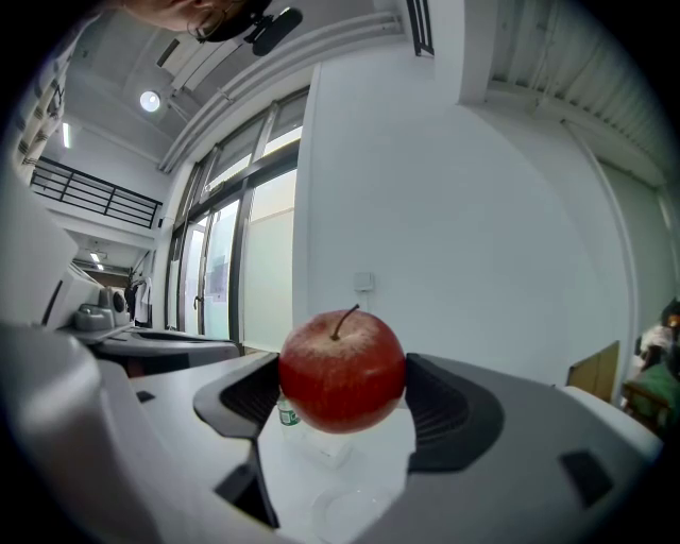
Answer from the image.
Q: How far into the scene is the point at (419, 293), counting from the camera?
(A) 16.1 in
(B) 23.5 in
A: (B)
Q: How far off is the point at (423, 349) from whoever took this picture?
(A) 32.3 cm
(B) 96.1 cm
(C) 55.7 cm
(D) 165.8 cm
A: (C)
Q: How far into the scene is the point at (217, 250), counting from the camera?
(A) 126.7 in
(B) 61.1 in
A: (B)
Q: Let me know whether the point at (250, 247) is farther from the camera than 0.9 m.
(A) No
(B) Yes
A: (B)
